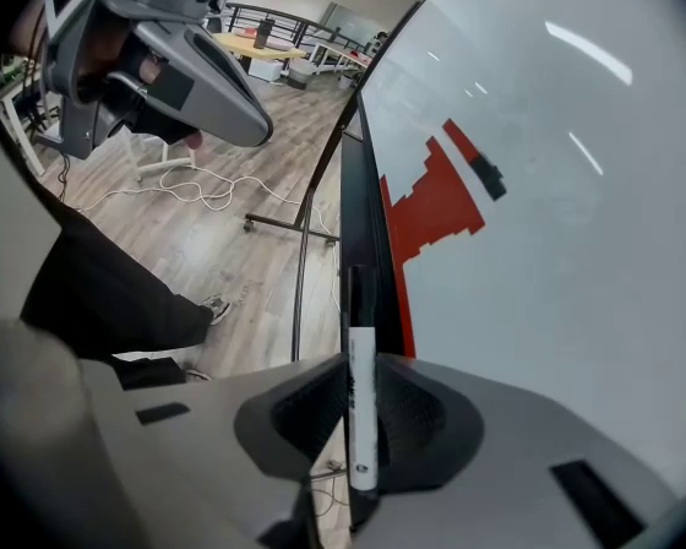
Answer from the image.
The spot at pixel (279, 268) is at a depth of 994 millimetres.
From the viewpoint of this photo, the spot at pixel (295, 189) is 1248 millimetres away.
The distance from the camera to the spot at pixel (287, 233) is 1091 millimetres.
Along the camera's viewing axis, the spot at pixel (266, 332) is 858 millimetres out.
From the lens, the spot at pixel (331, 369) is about 94 millimetres away.
